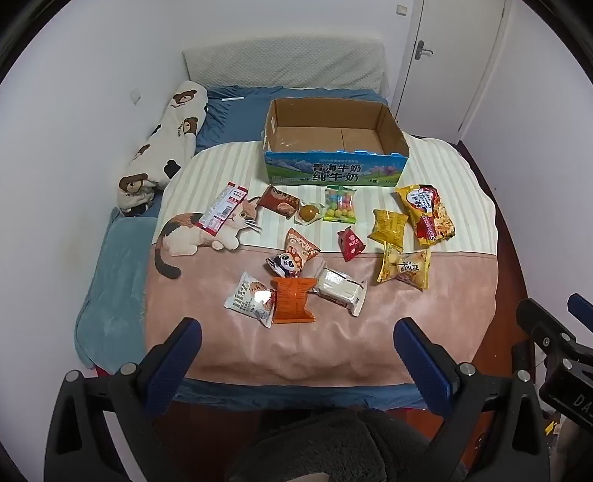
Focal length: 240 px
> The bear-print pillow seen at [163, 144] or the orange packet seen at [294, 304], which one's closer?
the orange packet
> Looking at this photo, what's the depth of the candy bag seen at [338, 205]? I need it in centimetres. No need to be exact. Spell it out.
fifty-four centimetres
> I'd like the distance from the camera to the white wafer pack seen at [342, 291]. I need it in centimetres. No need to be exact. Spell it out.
forty-five centimetres
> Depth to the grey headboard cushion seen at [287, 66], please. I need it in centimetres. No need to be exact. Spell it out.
one hundred thirty-two centimetres
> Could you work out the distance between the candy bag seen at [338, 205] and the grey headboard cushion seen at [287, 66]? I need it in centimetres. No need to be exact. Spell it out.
one hundred forty centimetres
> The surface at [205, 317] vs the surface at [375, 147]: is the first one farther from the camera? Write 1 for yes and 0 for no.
0
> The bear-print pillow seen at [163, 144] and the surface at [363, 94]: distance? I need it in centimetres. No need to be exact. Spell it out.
one hundred thirty-four centimetres
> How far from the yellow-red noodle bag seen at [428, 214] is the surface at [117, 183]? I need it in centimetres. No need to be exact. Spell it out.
one hundred twenty-one centimetres
